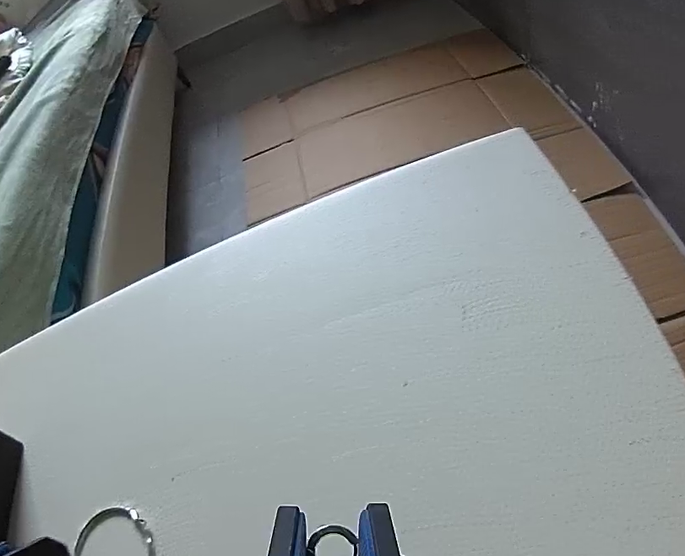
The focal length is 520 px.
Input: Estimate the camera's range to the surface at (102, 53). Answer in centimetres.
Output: ~90.2 centimetres.
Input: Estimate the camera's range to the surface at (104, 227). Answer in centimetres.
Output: ~69.7 centimetres.
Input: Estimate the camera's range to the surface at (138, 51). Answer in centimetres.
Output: ~112.8 centimetres.
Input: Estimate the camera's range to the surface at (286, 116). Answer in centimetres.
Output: ~121.8 centimetres.
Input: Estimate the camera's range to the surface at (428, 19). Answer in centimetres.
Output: ~133.4 centimetres.
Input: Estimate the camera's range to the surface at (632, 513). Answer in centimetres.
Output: ~14.0 centimetres.
